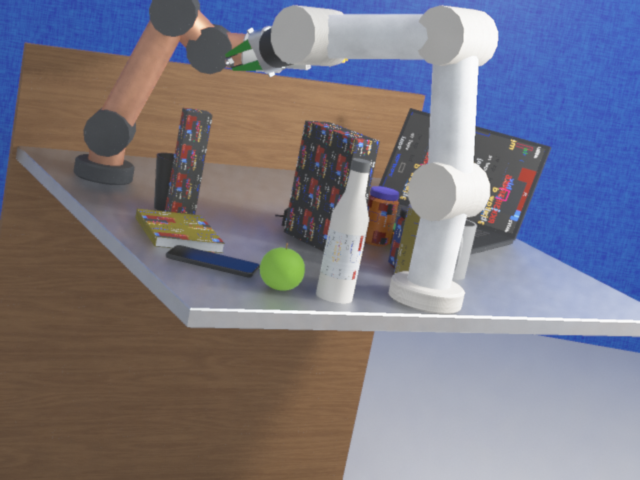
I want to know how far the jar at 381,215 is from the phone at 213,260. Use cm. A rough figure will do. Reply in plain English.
Straight line: 45 cm.
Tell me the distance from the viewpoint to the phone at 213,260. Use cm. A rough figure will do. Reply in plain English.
It's about 212 cm away.
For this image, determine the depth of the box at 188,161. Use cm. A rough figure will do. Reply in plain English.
Roughly 234 cm.
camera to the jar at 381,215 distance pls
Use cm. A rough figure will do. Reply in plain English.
Estimated at 246 cm.
